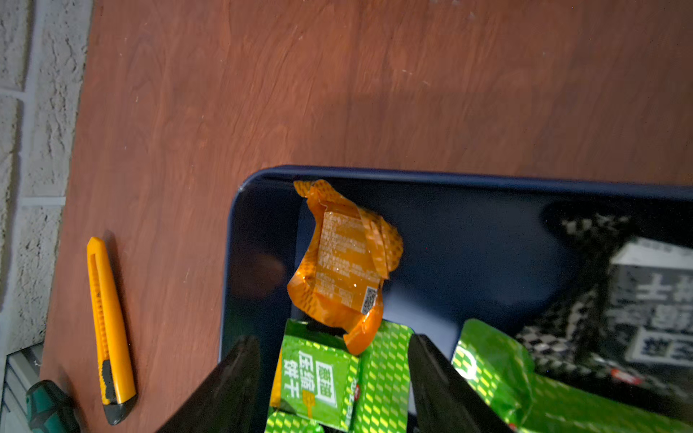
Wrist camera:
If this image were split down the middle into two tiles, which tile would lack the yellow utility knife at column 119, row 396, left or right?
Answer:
right
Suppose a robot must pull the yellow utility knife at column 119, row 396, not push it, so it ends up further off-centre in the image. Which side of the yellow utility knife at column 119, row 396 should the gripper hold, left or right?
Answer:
left
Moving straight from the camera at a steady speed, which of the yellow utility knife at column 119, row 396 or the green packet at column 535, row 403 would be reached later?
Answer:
the yellow utility knife
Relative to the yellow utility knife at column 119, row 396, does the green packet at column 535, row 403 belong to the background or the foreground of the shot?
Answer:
the foreground
